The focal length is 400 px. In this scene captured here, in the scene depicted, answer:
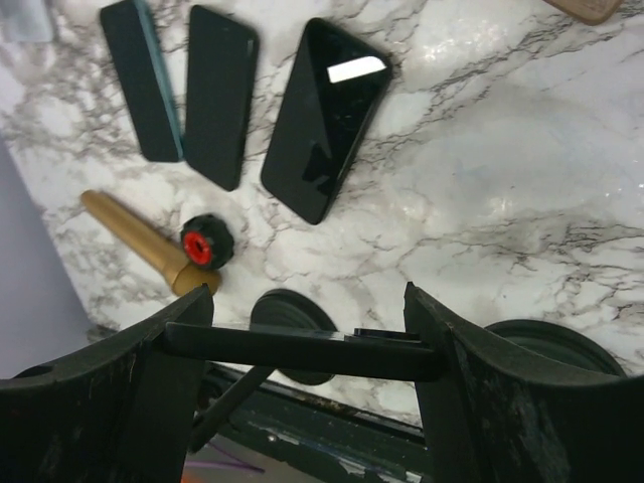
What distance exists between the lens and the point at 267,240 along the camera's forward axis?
38.6cm

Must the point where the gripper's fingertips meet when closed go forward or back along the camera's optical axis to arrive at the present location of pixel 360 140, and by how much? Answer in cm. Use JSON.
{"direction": "forward", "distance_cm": 13.5}

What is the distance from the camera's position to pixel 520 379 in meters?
0.061

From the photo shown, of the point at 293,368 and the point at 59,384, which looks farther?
the point at 293,368

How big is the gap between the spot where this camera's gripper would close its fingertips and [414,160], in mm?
161

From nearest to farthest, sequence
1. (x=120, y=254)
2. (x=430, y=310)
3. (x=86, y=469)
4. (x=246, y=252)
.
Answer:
(x=86, y=469) < (x=430, y=310) < (x=246, y=252) < (x=120, y=254)

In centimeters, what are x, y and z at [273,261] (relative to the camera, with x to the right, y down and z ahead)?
(-5.1, 1.7, 39.4)

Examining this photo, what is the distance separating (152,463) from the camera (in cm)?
9.5

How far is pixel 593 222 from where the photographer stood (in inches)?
9.05

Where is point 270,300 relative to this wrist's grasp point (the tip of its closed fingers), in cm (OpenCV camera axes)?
(-4.9, 3.8, 25.3)

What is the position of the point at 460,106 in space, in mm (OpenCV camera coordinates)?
(84, -85, 243)

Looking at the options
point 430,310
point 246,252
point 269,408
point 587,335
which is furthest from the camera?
point 269,408

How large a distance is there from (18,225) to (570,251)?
0.809 m

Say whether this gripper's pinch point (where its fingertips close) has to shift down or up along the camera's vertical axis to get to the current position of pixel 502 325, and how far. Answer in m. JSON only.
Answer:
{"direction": "down", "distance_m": 0.040}

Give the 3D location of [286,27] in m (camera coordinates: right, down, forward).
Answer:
(-0.028, -0.156, 0.284)

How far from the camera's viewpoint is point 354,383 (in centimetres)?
40.5

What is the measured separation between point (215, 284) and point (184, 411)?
334 millimetres

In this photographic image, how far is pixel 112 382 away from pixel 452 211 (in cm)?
24.1

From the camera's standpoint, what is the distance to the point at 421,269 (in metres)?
0.306

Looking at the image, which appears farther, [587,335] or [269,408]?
[269,408]

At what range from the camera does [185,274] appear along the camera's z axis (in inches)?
16.61

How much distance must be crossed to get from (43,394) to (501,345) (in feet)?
0.287

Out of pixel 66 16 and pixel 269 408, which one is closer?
pixel 66 16

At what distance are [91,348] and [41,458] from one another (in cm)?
3.1

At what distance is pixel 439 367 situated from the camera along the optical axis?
0.099 m

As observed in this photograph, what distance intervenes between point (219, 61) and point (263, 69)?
0.039 m

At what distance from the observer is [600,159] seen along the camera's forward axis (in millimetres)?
215
